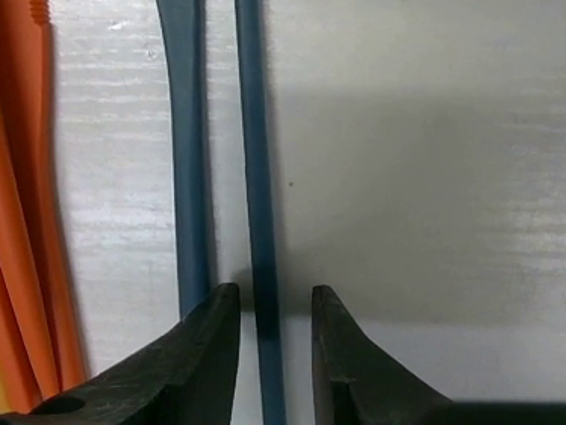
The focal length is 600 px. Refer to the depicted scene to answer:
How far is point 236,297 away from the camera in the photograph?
143 mm

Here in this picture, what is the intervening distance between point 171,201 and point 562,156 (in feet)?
0.292

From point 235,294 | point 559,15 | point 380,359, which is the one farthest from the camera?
point 235,294

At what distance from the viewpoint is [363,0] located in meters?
0.120

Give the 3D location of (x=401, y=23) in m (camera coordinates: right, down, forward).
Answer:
(0.024, -0.039, 0.121)

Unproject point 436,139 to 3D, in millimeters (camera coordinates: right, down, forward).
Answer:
(34, -16, 130)

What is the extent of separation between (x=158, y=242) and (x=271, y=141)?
0.038m

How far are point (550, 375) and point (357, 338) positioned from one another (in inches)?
3.01

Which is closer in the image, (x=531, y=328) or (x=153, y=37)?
(x=153, y=37)

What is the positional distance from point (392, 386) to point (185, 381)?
30 mm

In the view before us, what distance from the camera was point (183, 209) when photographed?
13.9 centimetres

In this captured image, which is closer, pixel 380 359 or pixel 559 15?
pixel 380 359

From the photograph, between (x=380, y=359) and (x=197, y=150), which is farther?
(x=197, y=150)

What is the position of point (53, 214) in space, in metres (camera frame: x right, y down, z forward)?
(-0.055, 0.000, 0.145)

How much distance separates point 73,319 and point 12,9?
0.077 metres

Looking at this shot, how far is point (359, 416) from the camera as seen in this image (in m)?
0.068

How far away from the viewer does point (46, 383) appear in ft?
0.520

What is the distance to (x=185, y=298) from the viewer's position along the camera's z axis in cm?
14.8

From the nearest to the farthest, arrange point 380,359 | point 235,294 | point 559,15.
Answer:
point 380,359, point 559,15, point 235,294

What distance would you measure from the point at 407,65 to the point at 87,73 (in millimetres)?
69

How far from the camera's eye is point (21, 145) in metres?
0.135

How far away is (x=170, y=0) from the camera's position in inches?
4.83

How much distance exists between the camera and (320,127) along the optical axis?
0.430 feet
